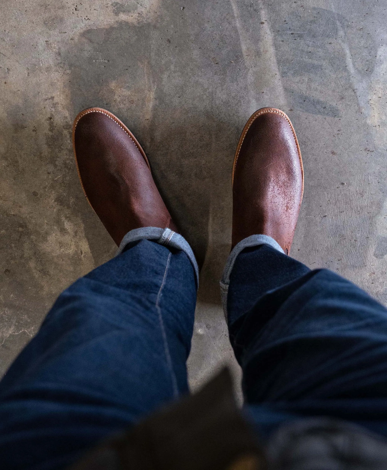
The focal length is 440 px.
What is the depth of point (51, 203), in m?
0.68
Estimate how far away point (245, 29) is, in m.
0.66
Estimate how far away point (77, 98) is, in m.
0.67
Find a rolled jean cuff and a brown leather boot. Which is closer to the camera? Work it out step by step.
Rolled jean cuff: pixel (233, 257), depth ≈ 61.0 cm
Brown leather boot: pixel (267, 179), depth ≈ 67.3 cm
Compare the depths: 61.0 < 67.3
Closer: rolled jean cuff
